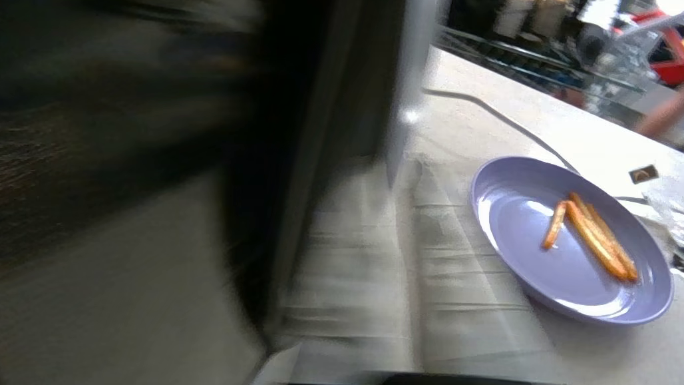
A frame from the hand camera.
closer to camera: pixel <639, 186> or pixel <599, 250>? Answer in a sentence.
Pixel <599, 250> is the nearer one.

Estimate the real-world distance between the lavender plate at <569, 244> and pixel <526, 168>. [mm] Tell me briefly.
About 89 mm apart.

What's the straight distance from pixel <655, 350> over to pixel <553, 268> (mm)? Answer in a sentence.
It comes to 101 mm.

Is it more than 800 mm from the camera to the lavender plate at <569, 244>?
no

What's the camera's distance to pixel <673, 341> (mm)? Answer in a sentence.
The camera is 361 mm from pixel <673, 341>.

How far from the camera would you say pixel <526, 168> is (mm)? Answer in a sentence.
It's roughly 454 mm from the lens.

Any idea how far pixel <632, 217> is from pixel <673, 341> (mm)? Tell me briefly.
roughly 124 mm

